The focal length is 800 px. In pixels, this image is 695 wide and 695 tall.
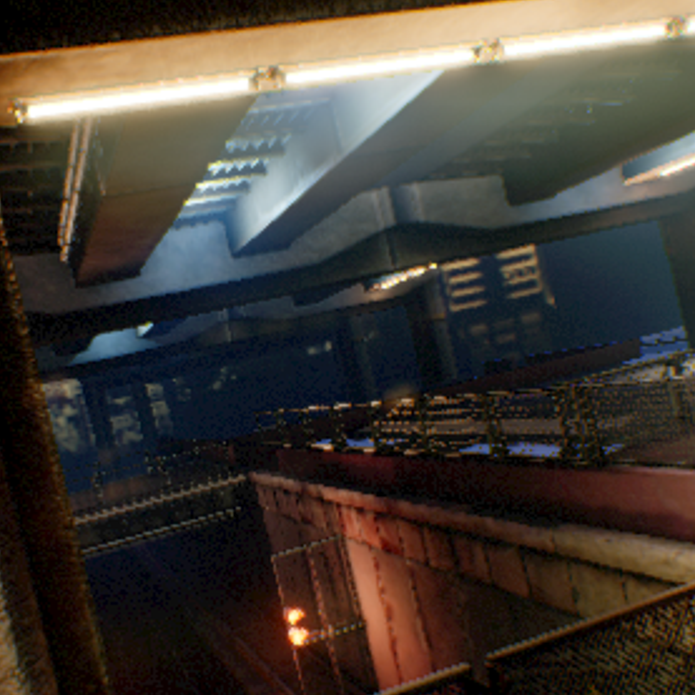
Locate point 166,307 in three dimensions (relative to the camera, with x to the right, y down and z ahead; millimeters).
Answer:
(-6581, -1403, 28241)

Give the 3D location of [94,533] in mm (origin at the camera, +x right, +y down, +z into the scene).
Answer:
(-9862, 7182, 29624)

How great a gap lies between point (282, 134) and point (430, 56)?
37.2 feet

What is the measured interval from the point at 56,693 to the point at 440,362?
56281 millimetres

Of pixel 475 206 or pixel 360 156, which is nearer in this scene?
pixel 360 156

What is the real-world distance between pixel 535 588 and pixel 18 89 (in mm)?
11110

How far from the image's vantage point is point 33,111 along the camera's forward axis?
22.8 ft

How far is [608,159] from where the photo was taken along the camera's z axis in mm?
27549

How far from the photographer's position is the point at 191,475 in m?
32.7

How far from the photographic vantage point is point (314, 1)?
7070mm

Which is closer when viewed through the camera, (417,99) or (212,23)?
(212,23)

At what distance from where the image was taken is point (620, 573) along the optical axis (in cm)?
1168

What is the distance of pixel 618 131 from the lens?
1042 inches

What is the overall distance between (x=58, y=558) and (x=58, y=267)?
847 inches

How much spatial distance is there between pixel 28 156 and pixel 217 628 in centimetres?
2144

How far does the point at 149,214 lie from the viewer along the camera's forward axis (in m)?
18.6

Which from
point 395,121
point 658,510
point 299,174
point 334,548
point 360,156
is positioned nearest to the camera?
point 658,510

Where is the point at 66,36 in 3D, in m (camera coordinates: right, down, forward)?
(-2.24, -2.44, 6.23)

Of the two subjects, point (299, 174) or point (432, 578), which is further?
point (299, 174)

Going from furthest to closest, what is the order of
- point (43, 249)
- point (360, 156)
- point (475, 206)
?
point (475, 206)
point (43, 249)
point (360, 156)

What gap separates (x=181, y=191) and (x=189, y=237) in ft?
33.4

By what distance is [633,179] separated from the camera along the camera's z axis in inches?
1340

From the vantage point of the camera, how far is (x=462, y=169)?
31597 millimetres
